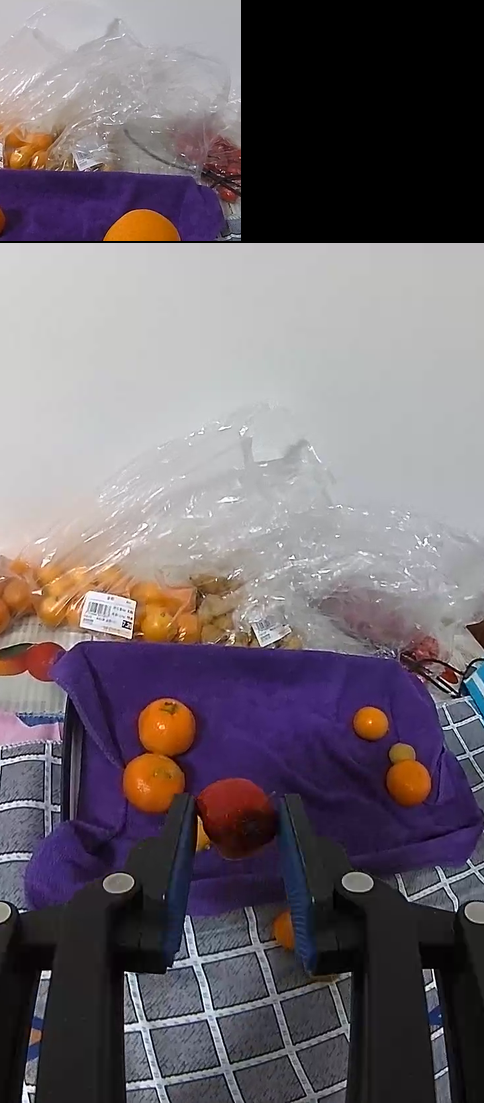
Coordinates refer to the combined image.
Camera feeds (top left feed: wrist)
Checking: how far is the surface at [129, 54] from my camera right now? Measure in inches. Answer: 15.7 inches
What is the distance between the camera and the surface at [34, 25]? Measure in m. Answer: 0.340 meters
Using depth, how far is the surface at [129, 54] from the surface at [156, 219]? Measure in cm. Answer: 32.4 centimeters
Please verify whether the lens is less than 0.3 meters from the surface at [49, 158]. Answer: no
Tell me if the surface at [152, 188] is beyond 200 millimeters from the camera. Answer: yes
